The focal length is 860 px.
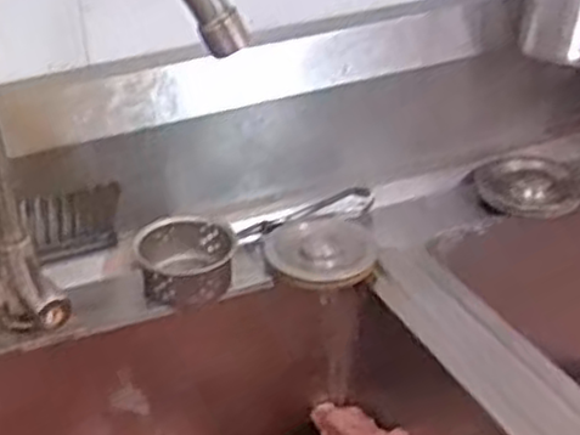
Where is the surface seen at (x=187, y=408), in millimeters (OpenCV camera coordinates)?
(-87, 164, 725)

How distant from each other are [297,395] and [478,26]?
34.0 cm

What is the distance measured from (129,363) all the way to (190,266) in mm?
106

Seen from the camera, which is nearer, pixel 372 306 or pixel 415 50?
pixel 372 306

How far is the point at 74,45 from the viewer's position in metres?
0.63

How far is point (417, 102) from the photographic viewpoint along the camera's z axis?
762mm

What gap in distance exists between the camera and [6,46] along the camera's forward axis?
0.63m

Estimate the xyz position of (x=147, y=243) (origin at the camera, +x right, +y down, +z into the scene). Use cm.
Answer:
(-10.9, 2.0, 65.0)

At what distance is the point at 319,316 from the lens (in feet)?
2.28

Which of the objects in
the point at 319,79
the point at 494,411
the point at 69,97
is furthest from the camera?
the point at 319,79

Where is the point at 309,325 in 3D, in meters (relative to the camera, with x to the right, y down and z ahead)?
(0.015, 0.087, 0.701)

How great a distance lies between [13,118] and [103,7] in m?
0.10

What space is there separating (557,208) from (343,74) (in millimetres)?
206

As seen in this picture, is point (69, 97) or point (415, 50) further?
point (415, 50)

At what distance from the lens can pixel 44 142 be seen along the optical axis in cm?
62.8

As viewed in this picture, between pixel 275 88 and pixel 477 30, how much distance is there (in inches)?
7.37

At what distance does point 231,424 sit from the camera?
732 millimetres

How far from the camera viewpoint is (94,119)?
24.93 inches

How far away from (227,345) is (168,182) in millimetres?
145

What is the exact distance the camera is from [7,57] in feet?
2.07

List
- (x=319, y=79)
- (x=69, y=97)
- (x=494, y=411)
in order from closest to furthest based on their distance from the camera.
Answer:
(x=494, y=411) < (x=69, y=97) < (x=319, y=79)

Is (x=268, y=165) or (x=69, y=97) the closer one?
(x=69, y=97)

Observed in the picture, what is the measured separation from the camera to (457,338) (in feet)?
1.95
